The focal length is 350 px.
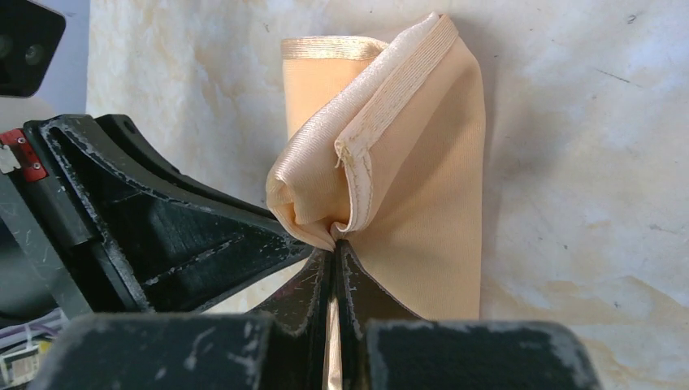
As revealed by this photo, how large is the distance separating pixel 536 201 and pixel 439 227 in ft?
0.12

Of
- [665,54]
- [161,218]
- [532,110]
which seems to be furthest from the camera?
[161,218]

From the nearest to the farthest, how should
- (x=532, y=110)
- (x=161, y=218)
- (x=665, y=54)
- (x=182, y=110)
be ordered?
(x=665, y=54) < (x=532, y=110) < (x=161, y=218) < (x=182, y=110)

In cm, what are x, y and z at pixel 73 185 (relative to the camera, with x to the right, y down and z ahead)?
(-10.8, -0.5, 13.8)

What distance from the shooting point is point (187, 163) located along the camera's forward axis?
0.879 ft

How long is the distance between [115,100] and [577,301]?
15.09 inches

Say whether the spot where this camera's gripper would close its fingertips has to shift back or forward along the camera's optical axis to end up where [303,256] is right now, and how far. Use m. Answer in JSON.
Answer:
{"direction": "forward", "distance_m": 0.029}

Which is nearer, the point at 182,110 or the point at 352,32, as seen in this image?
the point at 352,32

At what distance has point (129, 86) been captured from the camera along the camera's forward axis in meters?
0.31

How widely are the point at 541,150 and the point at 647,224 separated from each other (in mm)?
38

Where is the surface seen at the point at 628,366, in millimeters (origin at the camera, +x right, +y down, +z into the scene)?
(95, 56, 116)

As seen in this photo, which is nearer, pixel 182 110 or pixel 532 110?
pixel 532 110

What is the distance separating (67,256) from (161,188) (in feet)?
0.14

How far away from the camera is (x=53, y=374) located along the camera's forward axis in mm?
30

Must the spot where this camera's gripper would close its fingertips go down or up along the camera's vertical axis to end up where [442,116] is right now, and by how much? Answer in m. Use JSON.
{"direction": "up", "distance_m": 0.049}

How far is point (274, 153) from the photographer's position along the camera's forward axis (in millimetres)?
206

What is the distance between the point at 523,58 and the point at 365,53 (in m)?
0.06

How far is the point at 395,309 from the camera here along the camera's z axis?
8.0 cm

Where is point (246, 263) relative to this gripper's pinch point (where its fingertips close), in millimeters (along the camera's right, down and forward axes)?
(-44, 12, 22)

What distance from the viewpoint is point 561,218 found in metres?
0.12

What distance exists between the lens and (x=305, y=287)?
9.2 cm

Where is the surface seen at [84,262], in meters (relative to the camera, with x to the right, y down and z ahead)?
(-0.108, 0.027, 0.144)

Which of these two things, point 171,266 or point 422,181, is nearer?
point 422,181

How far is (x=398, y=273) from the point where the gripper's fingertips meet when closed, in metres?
0.03

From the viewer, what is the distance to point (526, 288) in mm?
132

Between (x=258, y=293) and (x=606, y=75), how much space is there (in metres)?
0.22

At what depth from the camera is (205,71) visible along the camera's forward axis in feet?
0.77
